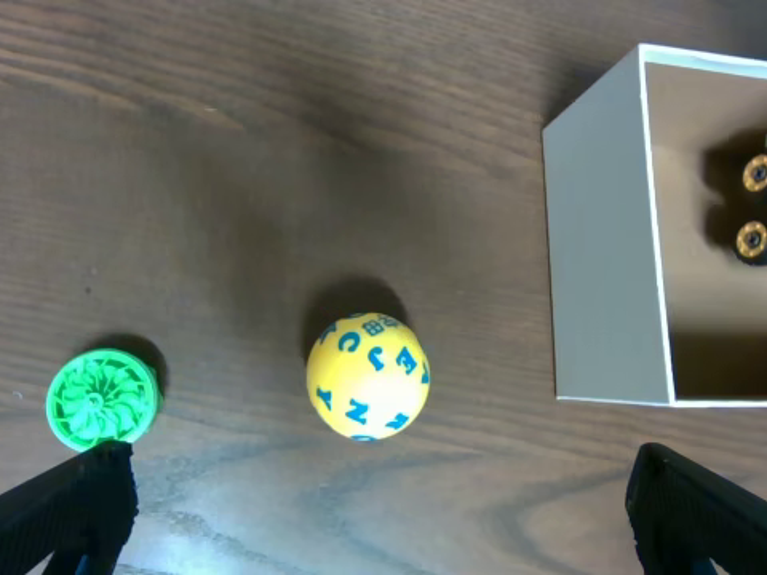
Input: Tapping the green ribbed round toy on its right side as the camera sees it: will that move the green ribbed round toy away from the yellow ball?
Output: Yes.
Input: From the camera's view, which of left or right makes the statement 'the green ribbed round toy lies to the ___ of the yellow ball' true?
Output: Left.
